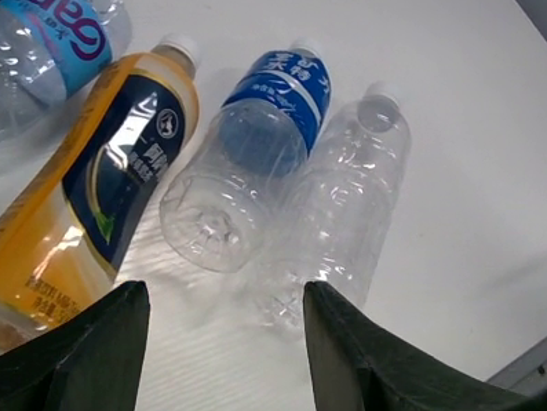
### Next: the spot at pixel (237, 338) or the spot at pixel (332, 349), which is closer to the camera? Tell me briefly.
The spot at pixel (332, 349).

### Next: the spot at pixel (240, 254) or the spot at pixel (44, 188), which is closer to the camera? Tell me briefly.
The spot at pixel (44, 188).

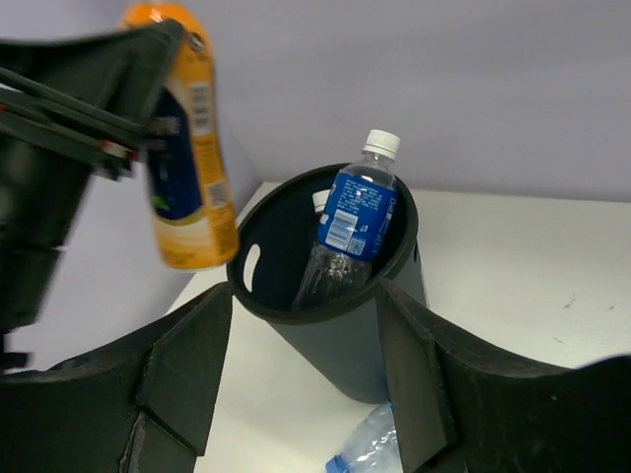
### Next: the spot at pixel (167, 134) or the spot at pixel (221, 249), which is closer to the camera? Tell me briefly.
The spot at pixel (167, 134).

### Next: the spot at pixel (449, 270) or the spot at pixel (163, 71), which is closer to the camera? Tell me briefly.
The spot at pixel (163, 71).

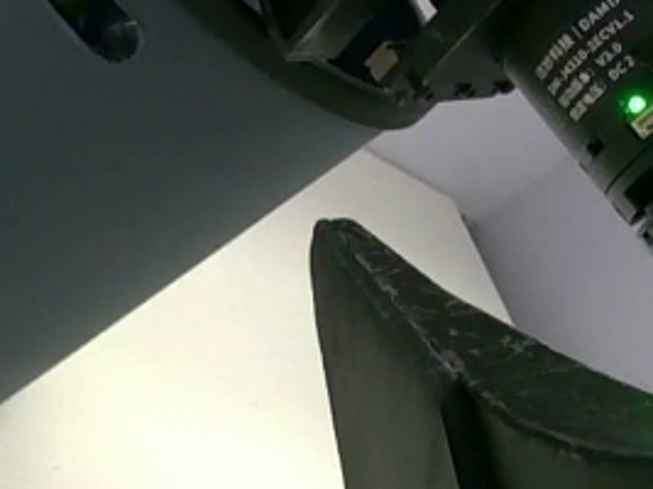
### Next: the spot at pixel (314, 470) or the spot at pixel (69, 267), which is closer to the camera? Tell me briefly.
The spot at pixel (69, 267).

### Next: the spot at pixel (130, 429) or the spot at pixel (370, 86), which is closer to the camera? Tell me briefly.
The spot at pixel (370, 86).

